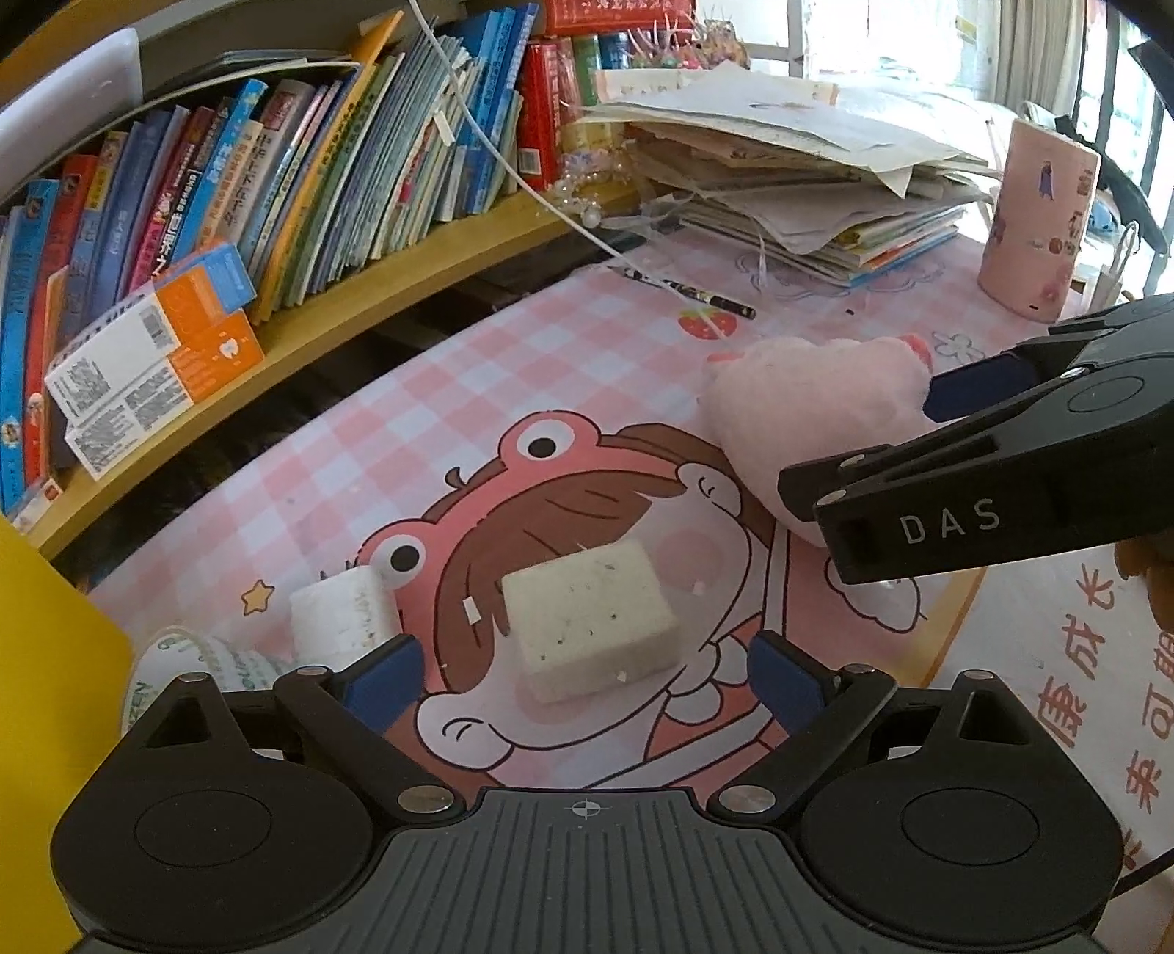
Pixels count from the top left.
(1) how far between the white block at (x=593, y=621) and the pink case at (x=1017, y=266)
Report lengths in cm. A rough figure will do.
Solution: Straight line: 44 cm.
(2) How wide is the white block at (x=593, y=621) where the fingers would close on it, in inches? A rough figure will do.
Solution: Around 2 in, I'd say.
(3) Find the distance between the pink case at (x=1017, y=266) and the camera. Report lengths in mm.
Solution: That's 308 mm.
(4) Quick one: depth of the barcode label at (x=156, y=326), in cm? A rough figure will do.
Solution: The depth is 23 cm.
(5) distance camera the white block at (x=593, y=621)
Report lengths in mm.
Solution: 173 mm.
